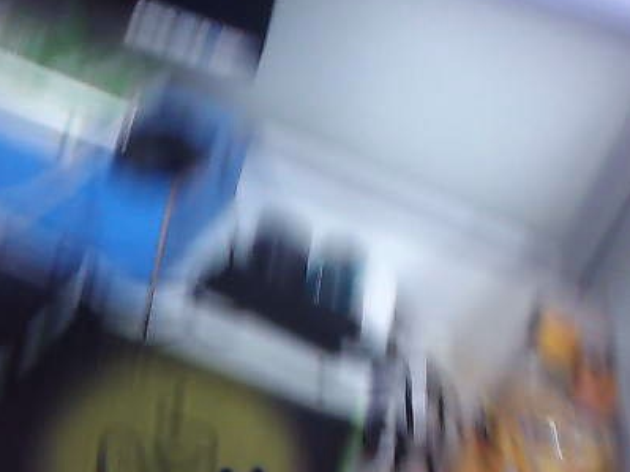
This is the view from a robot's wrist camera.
### In this picture, how far from the camera is the surface at (x=187, y=384)? (in cm) No need to be exact. Tell me briefly.
I'd estimate 63 cm.

### Estimate depth: the yellow-green mouse mat located at (x=157, y=445). (in cm) No need to be exact. Tell me briefly.
Estimated at 57 cm.

### For this image, determine the depth of the surface at (x=406, y=392). (in cm) No need to be exact. Tell me briefly.
Estimated at 72 cm.

### Between the surface at (x=82, y=67) and the surface at (x=504, y=457), what's closest to the camera? Tell me briefly.
The nearer one is the surface at (x=504, y=457).

### What's the range from the camera to the surface at (x=109, y=224)? (in cm) No need to be exact. Tell me briefly.
68 cm from the camera.

### Tell me how far into the scene the surface at (x=548, y=16) sits, measured from the camera. (in cm) No need to be exact. Tell me briefly.
Roughly 72 cm.

### What's the camera depth reading for the surface at (x=68, y=190)? (in cm) No need to be exact. Tell me briefly.
Depth: 68 cm.

